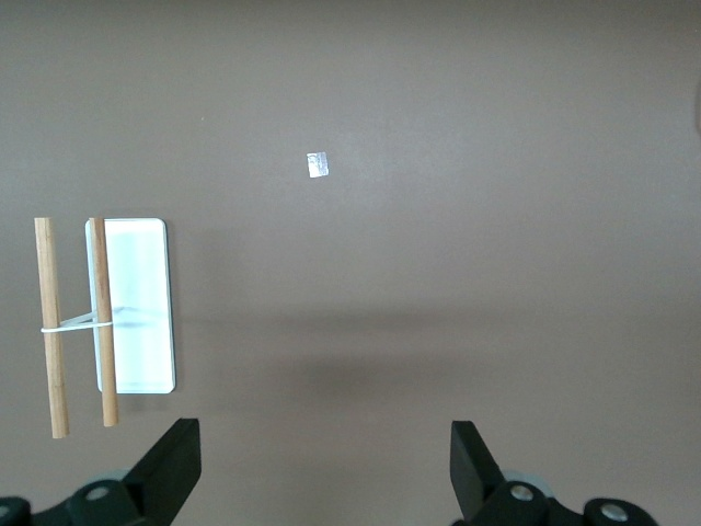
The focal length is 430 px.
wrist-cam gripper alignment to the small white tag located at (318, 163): Left by 4 centimeters; up by 16 centimeters
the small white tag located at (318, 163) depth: 55 centimeters
